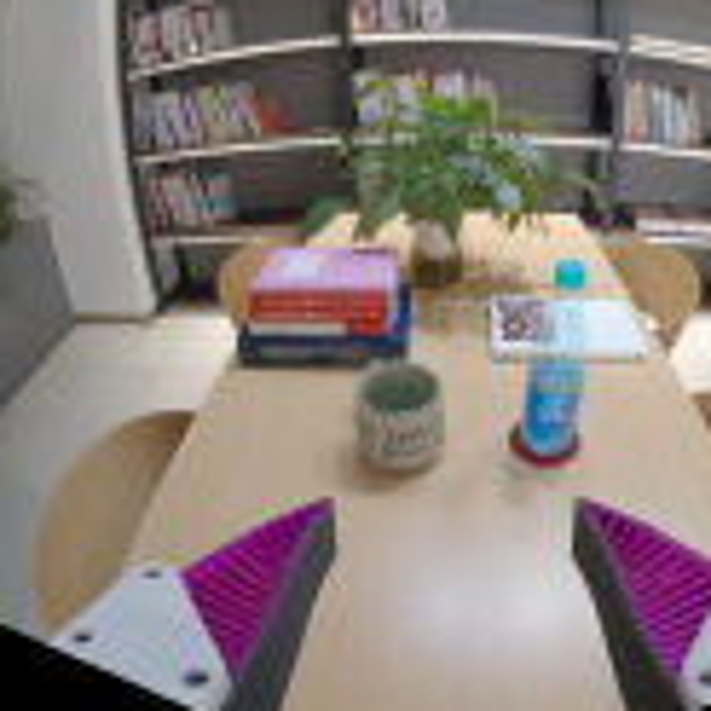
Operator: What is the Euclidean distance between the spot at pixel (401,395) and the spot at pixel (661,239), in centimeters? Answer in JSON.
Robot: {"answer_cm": 190.5}
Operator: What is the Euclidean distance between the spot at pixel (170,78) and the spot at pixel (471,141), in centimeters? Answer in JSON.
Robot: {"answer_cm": 204.0}
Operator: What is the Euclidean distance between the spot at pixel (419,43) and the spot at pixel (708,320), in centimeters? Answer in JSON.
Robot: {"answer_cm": 189.9}
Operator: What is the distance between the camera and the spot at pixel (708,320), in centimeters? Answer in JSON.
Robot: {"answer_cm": 200.3}
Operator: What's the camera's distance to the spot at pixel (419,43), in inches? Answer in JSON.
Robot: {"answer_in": 74.8}
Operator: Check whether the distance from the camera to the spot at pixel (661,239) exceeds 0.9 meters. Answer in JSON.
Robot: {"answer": true}
